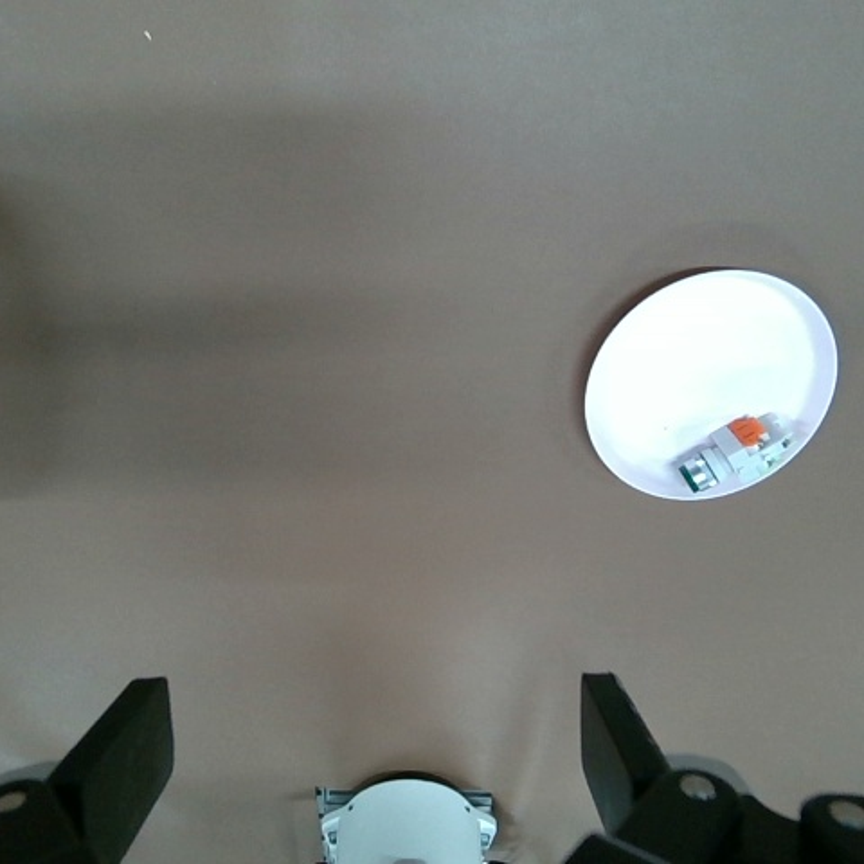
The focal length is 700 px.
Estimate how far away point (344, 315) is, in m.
0.505
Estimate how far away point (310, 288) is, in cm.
49.5
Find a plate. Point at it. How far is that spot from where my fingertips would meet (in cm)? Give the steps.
Where the fingertips would meet: at (375, 688), depth ≈ 16.4 cm
Plate: at (724, 346), depth ≈ 51.4 cm
Ahead = object depth - fingertip depth = 51.4 - 16.4 = 35.0 cm
Right of the fingertips ≈ 23.5 cm
Down from the fingertips ≈ -12.5 cm
Straight-line distance = √(ahead² + right² + down²) = √(35.0² + 23.5² + (-12.5)²) = 44.0 cm
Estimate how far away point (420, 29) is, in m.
0.423
